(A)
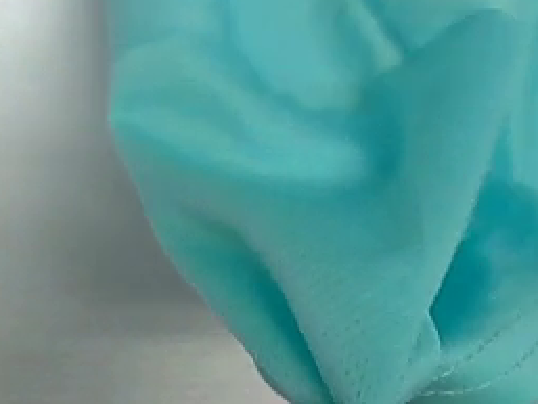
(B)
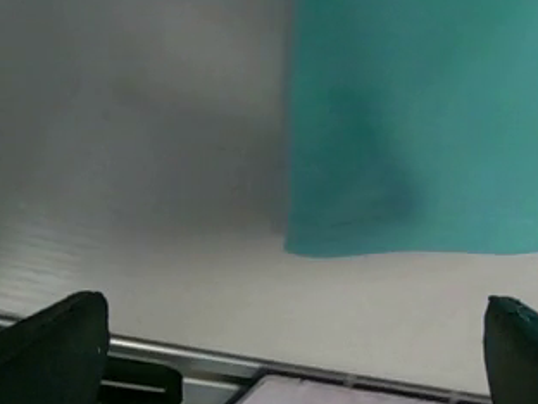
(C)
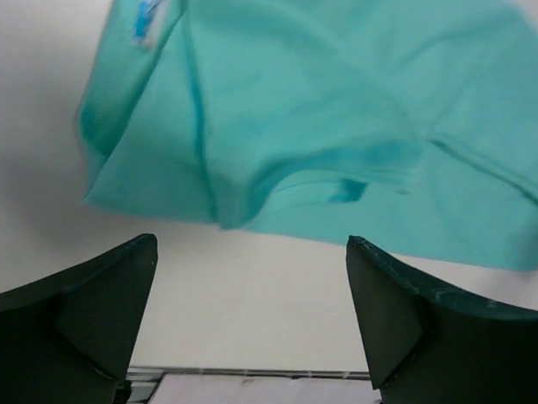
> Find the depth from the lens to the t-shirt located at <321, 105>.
9.3 in.
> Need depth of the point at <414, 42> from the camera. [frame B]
5.5 in.
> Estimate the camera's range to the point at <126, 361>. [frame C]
4.7 in.
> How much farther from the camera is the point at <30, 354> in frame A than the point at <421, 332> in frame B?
2.7 in.
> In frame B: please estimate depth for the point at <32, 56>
5.4 in.
